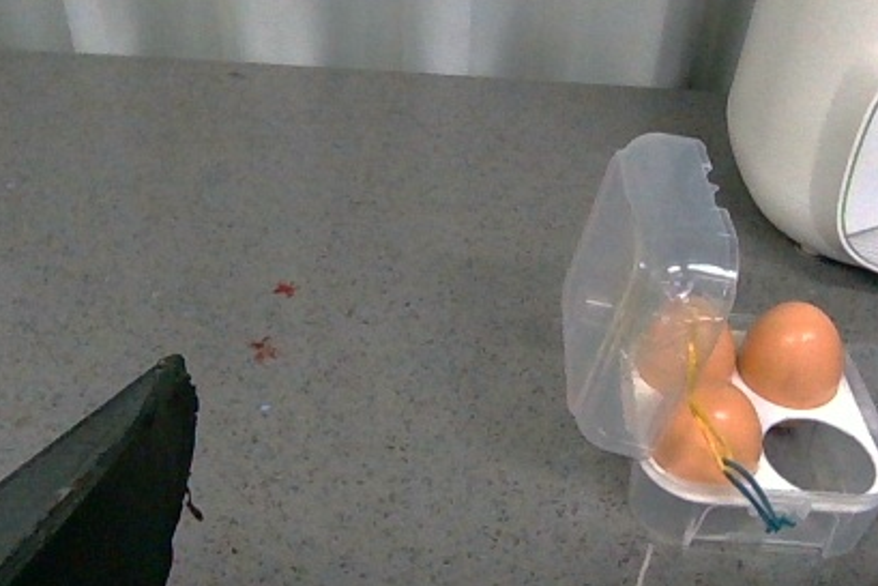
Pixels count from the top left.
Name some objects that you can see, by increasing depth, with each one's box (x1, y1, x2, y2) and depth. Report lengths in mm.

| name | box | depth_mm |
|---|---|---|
| brown egg | [633, 301, 736, 393] | 285 |
| brown egg | [653, 382, 762, 485] | 311 |
| brown egg | [738, 303, 844, 410] | 351 |

